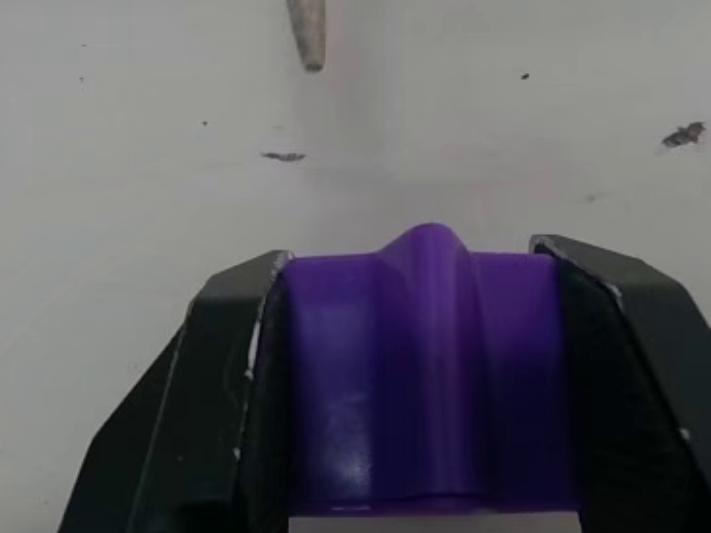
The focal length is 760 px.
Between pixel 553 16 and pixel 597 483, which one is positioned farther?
pixel 553 16

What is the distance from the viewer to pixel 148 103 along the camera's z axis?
113 mm

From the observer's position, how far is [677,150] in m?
0.11

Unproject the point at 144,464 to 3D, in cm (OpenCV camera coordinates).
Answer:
(-1.7, 1.6, 6.3)

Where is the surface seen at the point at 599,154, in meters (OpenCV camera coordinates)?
(0.036, -0.017, 0.111)

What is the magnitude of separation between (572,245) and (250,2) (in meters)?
0.06

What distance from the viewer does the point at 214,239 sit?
4.20 inches

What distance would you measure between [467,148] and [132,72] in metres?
0.05

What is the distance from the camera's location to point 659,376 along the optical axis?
0.216 ft

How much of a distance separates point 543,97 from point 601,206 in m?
0.02

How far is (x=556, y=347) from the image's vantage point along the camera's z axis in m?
0.08

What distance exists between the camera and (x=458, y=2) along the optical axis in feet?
0.39

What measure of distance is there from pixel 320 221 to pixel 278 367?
3.5 cm

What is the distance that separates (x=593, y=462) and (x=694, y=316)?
1.7cm

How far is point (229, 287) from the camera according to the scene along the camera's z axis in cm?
8.2

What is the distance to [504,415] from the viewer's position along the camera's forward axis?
0.266 feet

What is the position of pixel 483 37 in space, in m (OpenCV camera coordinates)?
(0.020, -0.036, 0.117)

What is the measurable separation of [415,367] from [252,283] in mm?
20

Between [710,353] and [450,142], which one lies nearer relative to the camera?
[710,353]

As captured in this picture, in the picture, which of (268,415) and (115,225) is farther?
(115,225)

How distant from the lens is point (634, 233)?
0.11 metres
